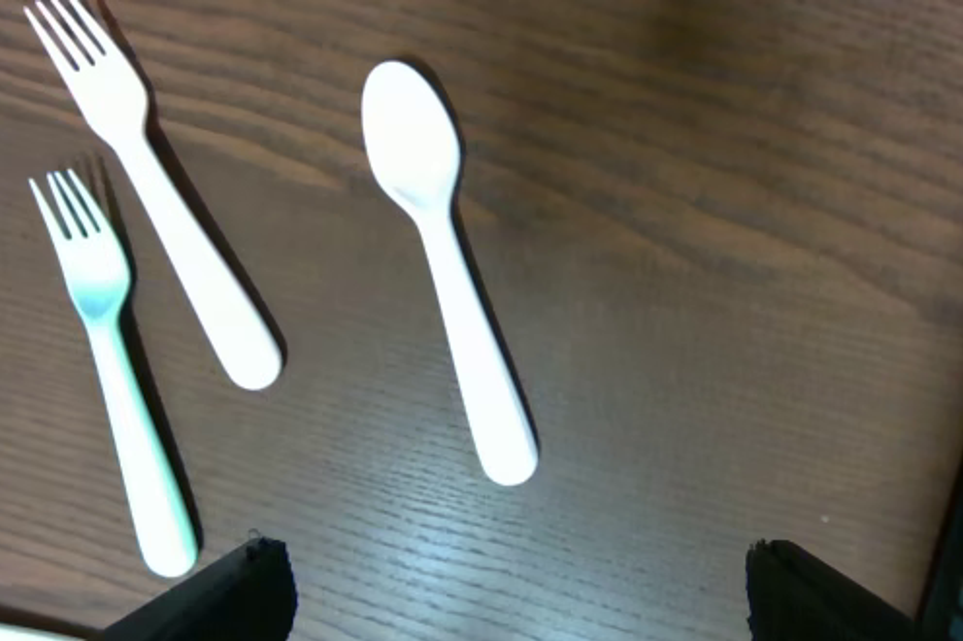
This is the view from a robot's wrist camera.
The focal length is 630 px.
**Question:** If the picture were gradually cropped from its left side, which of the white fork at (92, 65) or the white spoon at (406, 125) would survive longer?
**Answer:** the white spoon

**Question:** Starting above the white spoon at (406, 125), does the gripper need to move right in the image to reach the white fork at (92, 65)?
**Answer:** no

